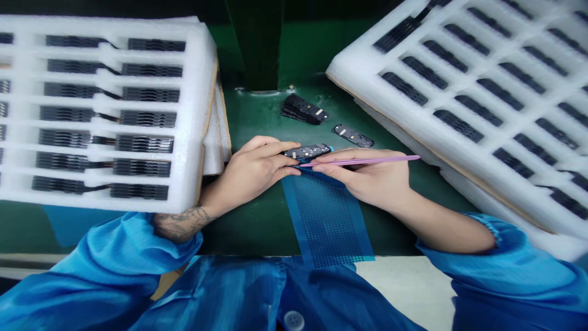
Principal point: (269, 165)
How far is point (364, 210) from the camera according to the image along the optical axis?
0.229 meters

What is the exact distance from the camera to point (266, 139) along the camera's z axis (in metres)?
0.202

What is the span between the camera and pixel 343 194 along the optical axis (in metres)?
0.232

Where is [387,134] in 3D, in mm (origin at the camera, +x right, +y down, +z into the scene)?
(188, -66, 230)

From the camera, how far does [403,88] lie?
174mm

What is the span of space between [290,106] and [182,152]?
17.2cm

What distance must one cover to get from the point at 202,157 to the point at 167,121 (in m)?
0.060

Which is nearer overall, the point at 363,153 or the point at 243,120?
the point at 363,153

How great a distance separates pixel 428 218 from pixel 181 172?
28.5 cm

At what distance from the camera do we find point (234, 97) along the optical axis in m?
0.231

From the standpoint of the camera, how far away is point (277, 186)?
9.24 inches

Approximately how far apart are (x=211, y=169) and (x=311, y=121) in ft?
0.580

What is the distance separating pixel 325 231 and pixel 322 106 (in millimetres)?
266

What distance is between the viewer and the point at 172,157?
145 mm

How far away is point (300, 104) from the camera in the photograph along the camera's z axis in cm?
21.2

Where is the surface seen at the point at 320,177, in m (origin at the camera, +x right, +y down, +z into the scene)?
(0.083, 0.024, 0.234)

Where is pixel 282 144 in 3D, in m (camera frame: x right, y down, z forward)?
(0.018, -0.039, 0.198)

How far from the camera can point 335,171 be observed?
178 mm

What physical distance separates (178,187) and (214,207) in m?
0.057
